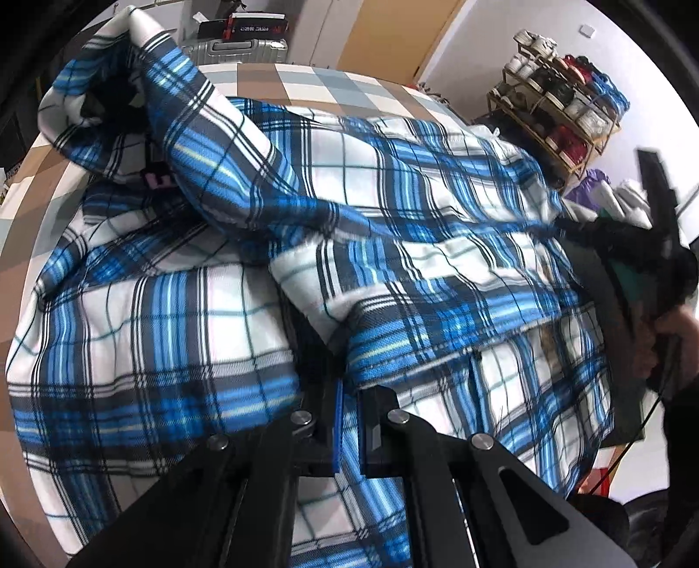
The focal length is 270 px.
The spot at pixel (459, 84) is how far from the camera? About 1338 millimetres
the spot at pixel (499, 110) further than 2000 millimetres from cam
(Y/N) N
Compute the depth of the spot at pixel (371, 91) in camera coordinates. About 310 millimetres
